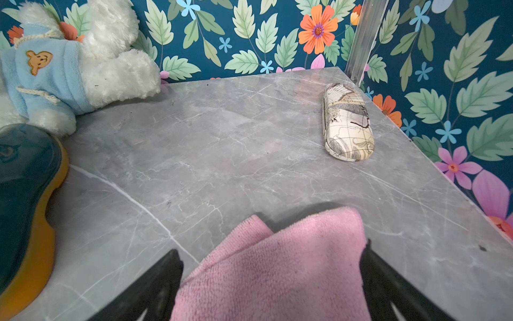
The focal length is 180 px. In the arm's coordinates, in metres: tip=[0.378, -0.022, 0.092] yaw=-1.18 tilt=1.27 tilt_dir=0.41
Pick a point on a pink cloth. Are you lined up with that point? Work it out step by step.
Pink cloth: pixel (287, 274)
Going straight down, the gripper lands at: (266, 283)
Error right in the picture ≈ 0.015 m
Error up in the picture ≈ 0.005 m
Picture right, in the arm's axes = (cos(yaw), sin(yaw)) = (cos(-1.18), sin(-1.18)) = (0.381, -0.925)
Picture up, in the arm's axes = (-sin(yaw), cos(yaw)) = (0.925, 0.381)
Move = error right × picture right + error up × picture up = 0.015 × (0.381, -0.925) + 0.005 × (0.925, 0.381) = (0.010, -0.012) m
New position = tip + move = (0.378, -0.022) + (0.010, -0.012) = (0.388, -0.034) m
Length of the move = √(0.010² + (-0.012)²) = 0.016 m
Lined up (within 0.02 m)? 0.016 < 0.02, so yes
